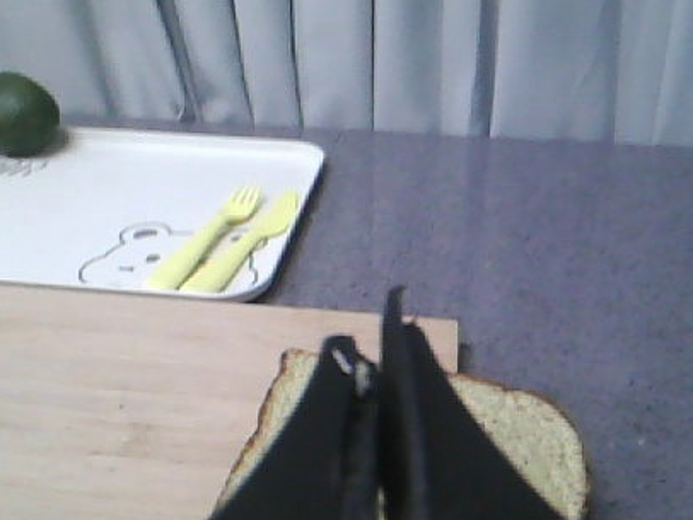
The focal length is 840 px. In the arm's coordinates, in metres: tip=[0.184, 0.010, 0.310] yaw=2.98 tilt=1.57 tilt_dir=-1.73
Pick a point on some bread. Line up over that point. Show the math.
Bread: pixel (526, 425)
Spot straight below the gripper: below the image
Gap right in the image ≈ 0.065 m
Gap up in the image ≈ 0.214 m
Image right, in the arm's axes = (cos(yaw), sin(yaw)) = (cos(2.98), sin(2.98)) = (-0.987, 0.161)
Image up, in the arm's axes = (-sin(yaw), cos(yaw)) = (-0.161, -0.987)
Move = gap right × image right + gap up × image up = 0.065 × (-0.987, 0.161) + 0.214 × (-0.161, -0.987) = (-0.099, -0.201) m
Goal = tip + move = (0.184, 0.010) + (-0.099, -0.201) = (0.085, -0.191) m
Distance to move = √((-0.099)² + (-0.201)²) = 0.224 m
Lined up already (within 0.02 m)? 0.224 ≥ 0.02, so no
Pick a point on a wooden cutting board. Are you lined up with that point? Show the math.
Wooden cutting board: pixel (41, 459)
Spot straight below the gripper: below the image
Gap right in the image ≈ -0.150 m
Gap up in the image ≈ 0.207 m
Image right, in the arm's axes = (cos(yaw), sin(yaw)) = (cos(2.98), sin(2.98)) = (-0.987, 0.161)
Image up, in the arm's axes = (-sin(yaw), cos(yaw)) = (-0.161, -0.987)
Move = gap right × image right + gap up × image up = -0.150 × (-0.987, 0.161) + 0.207 × (-0.161, -0.987) = (0.115, -0.228) m
Goal = tip + move = (0.184, 0.010) + (0.115, -0.228) = (0.299, -0.218) m
Distance to move = √(0.115² + (-0.228)²) = 0.255 m
Lined up (within 0.02 m)? 0.255 ≥ 0.02, so no
